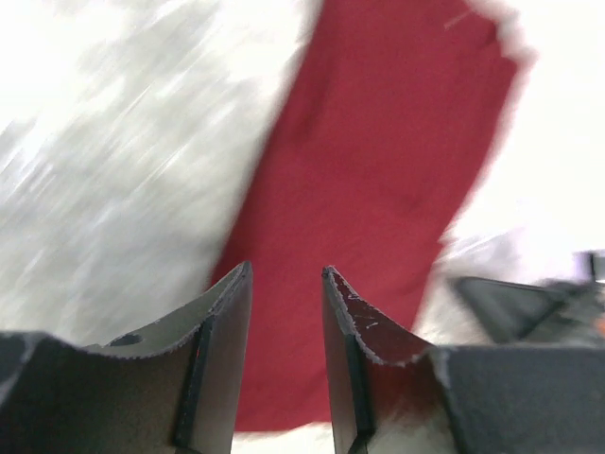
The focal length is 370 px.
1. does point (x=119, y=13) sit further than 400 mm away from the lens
no
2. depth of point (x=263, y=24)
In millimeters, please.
212
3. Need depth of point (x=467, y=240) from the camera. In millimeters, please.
434
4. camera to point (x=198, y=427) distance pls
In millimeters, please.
75
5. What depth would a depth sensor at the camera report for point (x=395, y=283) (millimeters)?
341
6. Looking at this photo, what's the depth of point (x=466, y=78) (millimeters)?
334
